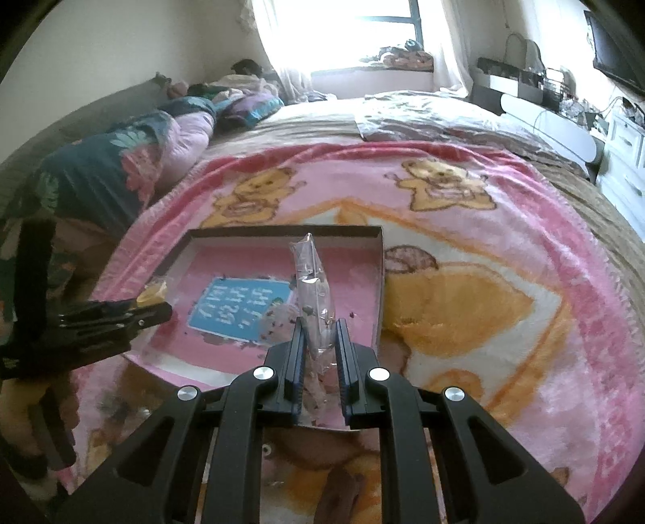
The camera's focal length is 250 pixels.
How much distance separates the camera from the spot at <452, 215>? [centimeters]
33.8 centimeters
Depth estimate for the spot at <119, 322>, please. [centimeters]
13.3 centimeters
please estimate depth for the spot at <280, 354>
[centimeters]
9.1 centimeters
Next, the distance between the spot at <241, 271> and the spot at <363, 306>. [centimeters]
16.9 centimeters
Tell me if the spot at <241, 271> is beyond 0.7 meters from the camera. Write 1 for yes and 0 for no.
0
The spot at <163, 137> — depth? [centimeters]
48.2 centimeters
